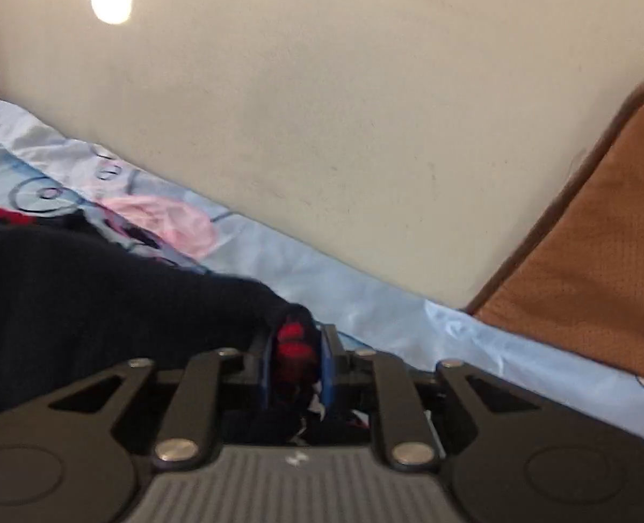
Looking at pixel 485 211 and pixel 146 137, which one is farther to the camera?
pixel 146 137

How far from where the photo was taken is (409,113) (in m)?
0.276

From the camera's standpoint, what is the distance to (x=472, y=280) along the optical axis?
32.1 centimetres

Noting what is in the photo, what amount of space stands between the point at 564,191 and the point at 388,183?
13.9 cm

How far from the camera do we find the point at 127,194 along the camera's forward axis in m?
0.346

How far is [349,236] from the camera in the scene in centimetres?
34.7

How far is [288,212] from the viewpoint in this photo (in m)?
0.357

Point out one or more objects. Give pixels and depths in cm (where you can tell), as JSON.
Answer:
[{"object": "small black knit sweater", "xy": [13, 281]}, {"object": "brown cushion", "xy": [626, 245], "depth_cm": 23.2}]

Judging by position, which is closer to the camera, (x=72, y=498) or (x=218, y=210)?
(x=72, y=498)

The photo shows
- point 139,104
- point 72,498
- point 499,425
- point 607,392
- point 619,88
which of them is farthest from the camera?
point 139,104

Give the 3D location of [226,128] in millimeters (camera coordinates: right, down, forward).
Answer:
(-84, -118, 336)

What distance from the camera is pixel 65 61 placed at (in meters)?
0.358

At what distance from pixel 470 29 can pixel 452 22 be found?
0.013m

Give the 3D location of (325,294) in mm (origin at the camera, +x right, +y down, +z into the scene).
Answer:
(3, 26, 316)

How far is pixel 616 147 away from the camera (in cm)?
20.8

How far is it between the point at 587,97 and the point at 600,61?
0.097 ft

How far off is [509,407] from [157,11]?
39.1 centimetres

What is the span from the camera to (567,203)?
25.6cm
